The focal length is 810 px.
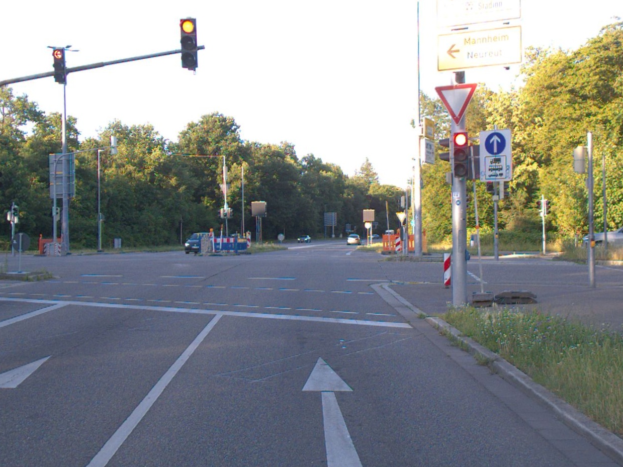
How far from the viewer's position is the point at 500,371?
29.1ft

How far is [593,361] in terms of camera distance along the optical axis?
7558 mm

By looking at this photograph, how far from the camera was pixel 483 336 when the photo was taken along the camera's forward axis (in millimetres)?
10557

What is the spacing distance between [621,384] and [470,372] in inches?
80.6

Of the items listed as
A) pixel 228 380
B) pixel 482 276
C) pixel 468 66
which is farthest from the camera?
pixel 482 276

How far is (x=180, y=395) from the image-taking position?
7408mm

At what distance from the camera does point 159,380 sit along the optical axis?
8134mm

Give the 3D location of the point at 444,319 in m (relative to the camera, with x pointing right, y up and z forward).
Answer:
(2.09, -1.30, 12.75)

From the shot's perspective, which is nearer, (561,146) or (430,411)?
(430,411)

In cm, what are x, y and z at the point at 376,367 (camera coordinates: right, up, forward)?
(73, -142, 904)

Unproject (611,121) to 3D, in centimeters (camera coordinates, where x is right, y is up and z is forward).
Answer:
(2152, 766, 5828)

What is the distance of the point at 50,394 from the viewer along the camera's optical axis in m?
7.40

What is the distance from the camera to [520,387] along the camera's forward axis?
7.99 meters

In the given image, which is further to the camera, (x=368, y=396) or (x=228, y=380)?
(x=228, y=380)

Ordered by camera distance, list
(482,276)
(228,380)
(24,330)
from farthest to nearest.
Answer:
(482,276) → (24,330) → (228,380)

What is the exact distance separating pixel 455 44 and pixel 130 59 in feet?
30.1

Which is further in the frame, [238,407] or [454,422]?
[238,407]

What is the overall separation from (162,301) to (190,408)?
9.84 m

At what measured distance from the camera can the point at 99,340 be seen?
1108cm

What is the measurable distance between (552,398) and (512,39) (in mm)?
8770

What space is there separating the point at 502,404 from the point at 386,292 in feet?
36.9

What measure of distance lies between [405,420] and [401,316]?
756cm

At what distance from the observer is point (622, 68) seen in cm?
6442
